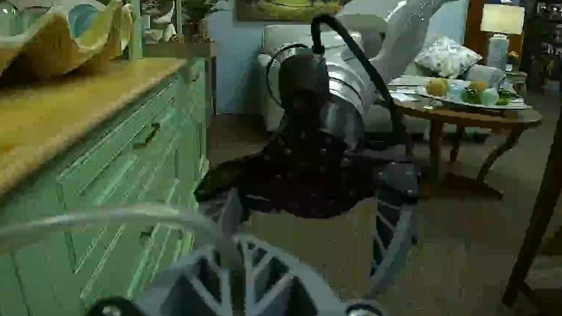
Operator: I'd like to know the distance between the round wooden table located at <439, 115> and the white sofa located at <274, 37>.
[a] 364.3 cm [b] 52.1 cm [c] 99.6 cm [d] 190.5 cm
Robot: [d]
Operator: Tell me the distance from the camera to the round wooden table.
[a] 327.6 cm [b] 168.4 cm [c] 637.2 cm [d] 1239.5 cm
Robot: [b]
